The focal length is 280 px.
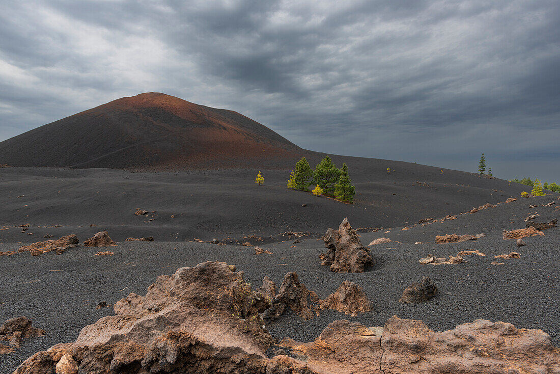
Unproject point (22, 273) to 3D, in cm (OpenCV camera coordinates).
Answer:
(-675, 227, 731)

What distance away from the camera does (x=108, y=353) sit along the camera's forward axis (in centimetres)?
271

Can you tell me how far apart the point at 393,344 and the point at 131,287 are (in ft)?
18.5

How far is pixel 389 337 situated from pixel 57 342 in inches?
162

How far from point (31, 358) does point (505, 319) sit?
5.18 meters

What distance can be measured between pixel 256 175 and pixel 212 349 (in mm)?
43953

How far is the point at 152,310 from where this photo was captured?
3.17 m

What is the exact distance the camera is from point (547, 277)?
15.2 feet

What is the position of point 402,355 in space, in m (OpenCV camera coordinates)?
(1.17, 1.61, 2.67)

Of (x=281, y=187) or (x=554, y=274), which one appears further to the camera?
(x=281, y=187)

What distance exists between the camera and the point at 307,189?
31.7 meters

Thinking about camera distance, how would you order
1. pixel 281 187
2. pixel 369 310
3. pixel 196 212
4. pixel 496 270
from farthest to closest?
pixel 281 187
pixel 196 212
pixel 496 270
pixel 369 310

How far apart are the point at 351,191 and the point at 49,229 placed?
23.7 m

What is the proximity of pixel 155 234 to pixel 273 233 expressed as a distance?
24.4 ft

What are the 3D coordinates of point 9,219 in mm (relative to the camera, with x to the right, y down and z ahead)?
(-19594, 2378, 20234)

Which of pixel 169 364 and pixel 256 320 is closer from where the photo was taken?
pixel 169 364

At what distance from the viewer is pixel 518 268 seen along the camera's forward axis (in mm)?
5145

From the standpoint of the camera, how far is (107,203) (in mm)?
23594

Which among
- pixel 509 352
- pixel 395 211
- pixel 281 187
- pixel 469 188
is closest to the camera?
pixel 509 352

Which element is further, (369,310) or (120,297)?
(120,297)

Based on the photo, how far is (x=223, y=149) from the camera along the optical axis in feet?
237

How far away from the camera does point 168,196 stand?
26.0 metres

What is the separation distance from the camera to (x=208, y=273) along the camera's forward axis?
136 inches
